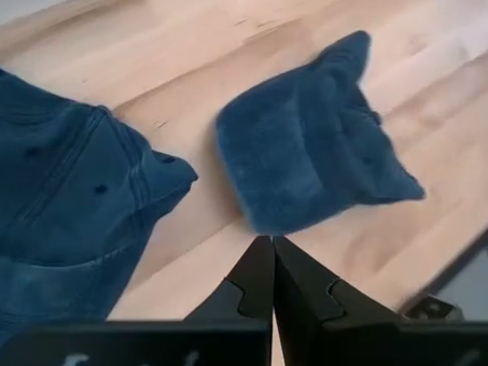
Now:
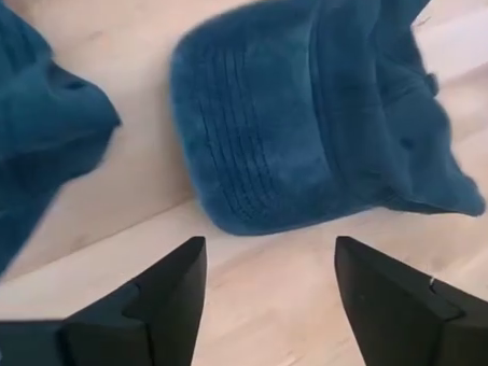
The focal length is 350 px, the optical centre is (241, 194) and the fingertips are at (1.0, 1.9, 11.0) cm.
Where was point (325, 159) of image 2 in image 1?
[318, 179]
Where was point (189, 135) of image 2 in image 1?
[236, 178]
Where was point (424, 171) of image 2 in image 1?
[381, 177]
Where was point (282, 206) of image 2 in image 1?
[297, 213]
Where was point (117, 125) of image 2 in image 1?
[196, 179]
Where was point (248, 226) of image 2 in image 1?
[277, 230]
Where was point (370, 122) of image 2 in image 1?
[341, 153]
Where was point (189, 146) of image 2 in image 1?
[237, 185]
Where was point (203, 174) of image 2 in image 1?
[247, 201]
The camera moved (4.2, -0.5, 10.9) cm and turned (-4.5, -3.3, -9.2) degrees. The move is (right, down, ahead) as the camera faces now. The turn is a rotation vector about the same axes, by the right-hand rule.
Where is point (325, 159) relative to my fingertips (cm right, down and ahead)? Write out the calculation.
Same point in image 1: (318, 179)
Lens distortion: small
Corrected for the turn = (318, 179) rotated by (4.5, 3.3, 9.2) degrees = (343, 165)
Disparity in x = 343 - 325 = 18 px
Pixels from centre = 343 - 241 = 102 px
Depth = (focal length * move right - pixels from centre * move ahead) / disparity = (350 * 4.2 - 102 * 10.9) / 18 = (1470 - 1111.8) / 18 = 358.2 / 18 = 19.9 cm
Right of the camera = (x - centre x) * depth / focal length = (325 - 241) * 19.9 / 350 = 4.8 cm
Down from the camera = (y - centre y) * depth / focal length = (159 - 194) * 19.9 / 350 = -2.0 cm
From the fingertips = (right, down, depth) - fingertips = (4.8, -2.0, 19.9) - (1.0, 1.9, 11.0) = (3.8, -3.9, 8.9) cm
Is that point where the fingertips would close? no
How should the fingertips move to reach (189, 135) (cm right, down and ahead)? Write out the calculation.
Same point in image 1: (236, 178)
Lens distortion: small
Corrected for the turn = (236, 178) rotated by (4.5, 3.3, 9.2) degrees = (261, 151)
Disparity in x = 261 - 189 = 72 px
Pixels from centre = 261 - 241 = 20 px
Depth = (focal length * move right - pixels from centre * move ahead) / disparity = (350 * 4.2 - 20 * 10.9) / 72 = (1470 - 218) / 72 = 1252 / 72 = 17.4 cm
Right of the camera = (x - centre x) * depth / focal length = (189 - 241) * 17.4 / 350 = -2.6 cm
Down from the camera = (y - centre y) * depth / focal length = (135 - 194) * 17.4 / 350 = -2.9 cm
From the fingertips = (right, down, depth) - fingertips = (-2.6, -2.9, 17.4) - (1.0, 1.9, 11.0) = (-3.6, -4.8, 6.4) cm
Is that point where the fingertips would close? no
